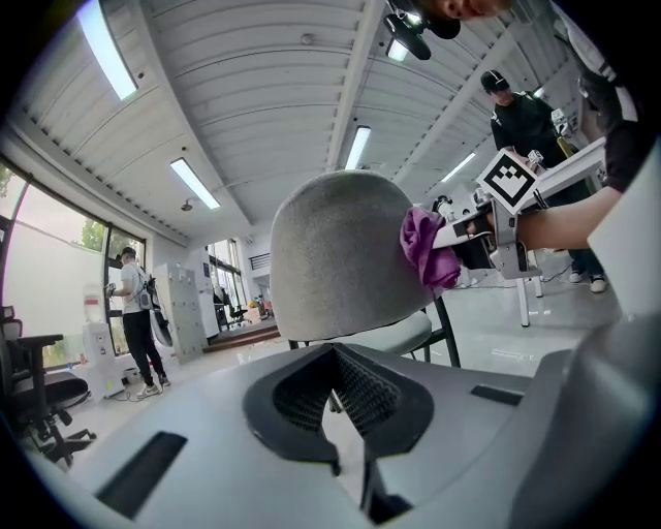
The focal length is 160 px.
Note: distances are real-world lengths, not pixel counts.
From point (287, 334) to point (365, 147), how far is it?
11.080 ft

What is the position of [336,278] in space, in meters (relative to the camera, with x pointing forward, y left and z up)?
(0.259, -0.009, -0.022)

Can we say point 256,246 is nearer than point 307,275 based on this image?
No

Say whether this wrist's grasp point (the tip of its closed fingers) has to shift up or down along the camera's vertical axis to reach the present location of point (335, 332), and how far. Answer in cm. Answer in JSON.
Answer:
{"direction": "down", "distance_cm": 6.8}

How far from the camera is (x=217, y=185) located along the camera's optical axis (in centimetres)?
220.3

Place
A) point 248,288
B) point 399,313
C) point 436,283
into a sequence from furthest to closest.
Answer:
point 248,288, point 399,313, point 436,283

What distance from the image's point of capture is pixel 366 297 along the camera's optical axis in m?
0.256

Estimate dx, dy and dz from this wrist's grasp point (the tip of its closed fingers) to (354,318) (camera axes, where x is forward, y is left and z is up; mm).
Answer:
(149, -33, -39)

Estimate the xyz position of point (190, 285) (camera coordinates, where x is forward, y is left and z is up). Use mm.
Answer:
(2760, 3108, -456)

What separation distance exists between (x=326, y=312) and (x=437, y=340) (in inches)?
14.30

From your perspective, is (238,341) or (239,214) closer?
(238,341)

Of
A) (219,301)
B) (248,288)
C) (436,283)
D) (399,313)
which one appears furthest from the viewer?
(248,288)

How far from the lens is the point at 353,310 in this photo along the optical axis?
25.9 centimetres

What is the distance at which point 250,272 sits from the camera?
17.340 feet

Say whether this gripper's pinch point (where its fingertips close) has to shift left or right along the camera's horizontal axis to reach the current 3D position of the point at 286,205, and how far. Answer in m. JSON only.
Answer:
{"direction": "left", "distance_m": 0.088}

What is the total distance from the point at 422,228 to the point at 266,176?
319.3cm

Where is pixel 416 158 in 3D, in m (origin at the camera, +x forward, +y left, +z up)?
(2.872, -1.946, 2.421)

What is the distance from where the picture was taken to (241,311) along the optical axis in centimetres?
454.1

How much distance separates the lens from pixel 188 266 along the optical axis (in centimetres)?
336.3

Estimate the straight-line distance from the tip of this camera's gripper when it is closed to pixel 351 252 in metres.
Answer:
0.161

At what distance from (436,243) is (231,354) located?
3.164 meters

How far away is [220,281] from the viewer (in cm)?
474.2

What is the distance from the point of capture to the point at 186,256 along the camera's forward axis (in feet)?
10.981

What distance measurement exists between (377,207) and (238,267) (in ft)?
20.132

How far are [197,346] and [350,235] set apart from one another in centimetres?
386.4

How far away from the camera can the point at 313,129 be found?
6.387ft

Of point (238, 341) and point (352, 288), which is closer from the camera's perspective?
point (352, 288)
